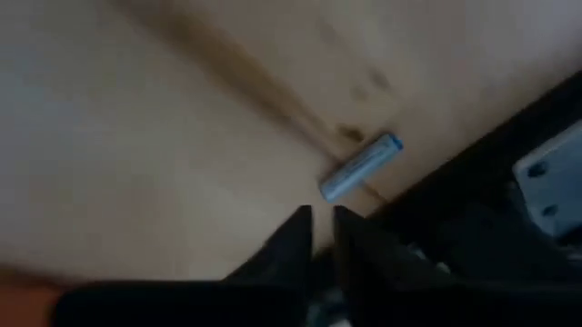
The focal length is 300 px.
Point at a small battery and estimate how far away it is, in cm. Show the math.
Position in the image: (380, 151)
Edges: (324, 196), (397, 138)
Apparent size = sqrt((397 - 324)**2 + (196 - 138)**2) = 93 px
Actual size ~ 4.4 cm
Distance from the camera = focal length * actual size / apparent size = 300 * 4.4 / 93 = 14.2 cm
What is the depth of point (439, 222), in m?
0.151
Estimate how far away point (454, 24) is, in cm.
11.0
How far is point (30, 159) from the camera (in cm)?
10.8
